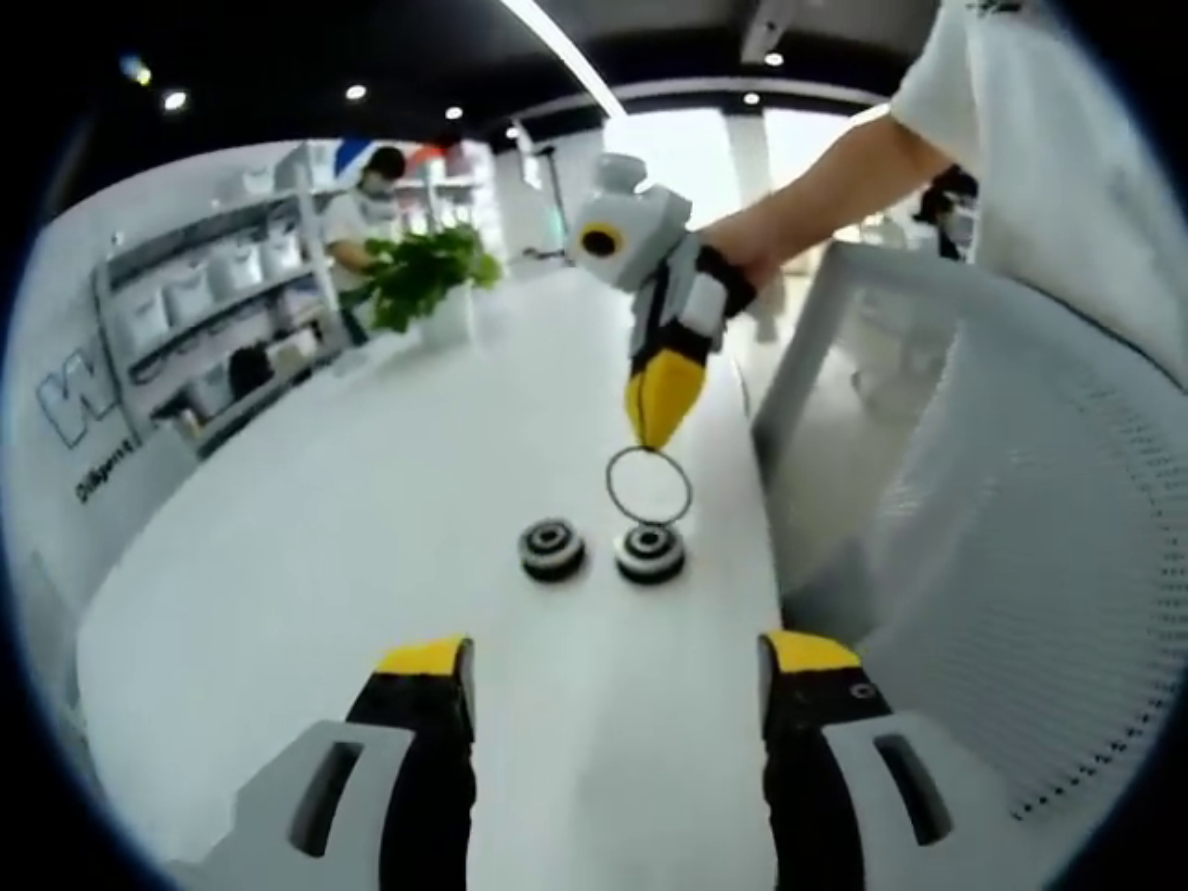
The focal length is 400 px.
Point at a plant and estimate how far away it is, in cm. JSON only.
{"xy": [414, 270], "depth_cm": 69.6}
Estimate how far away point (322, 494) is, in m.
0.373
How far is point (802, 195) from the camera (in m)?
0.227
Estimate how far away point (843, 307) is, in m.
0.254
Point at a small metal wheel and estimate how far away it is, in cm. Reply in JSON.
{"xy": [550, 546], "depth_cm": 23.7}
